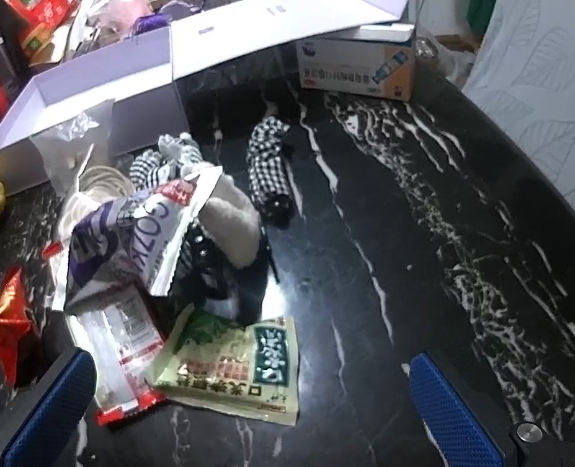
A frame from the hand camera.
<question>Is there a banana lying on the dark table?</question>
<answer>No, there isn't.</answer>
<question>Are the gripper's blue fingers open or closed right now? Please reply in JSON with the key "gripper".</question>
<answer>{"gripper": "open"}</answer>
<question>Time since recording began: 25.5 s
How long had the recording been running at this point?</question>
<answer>The recording had been running for 25.5 seconds.</answer>
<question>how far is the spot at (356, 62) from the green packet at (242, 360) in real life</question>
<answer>Just about 294 mm.</answer>
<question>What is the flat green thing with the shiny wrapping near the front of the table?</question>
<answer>It is a small sealed packet.</answer>
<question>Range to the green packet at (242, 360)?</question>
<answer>181 mm from the camera.</answer>
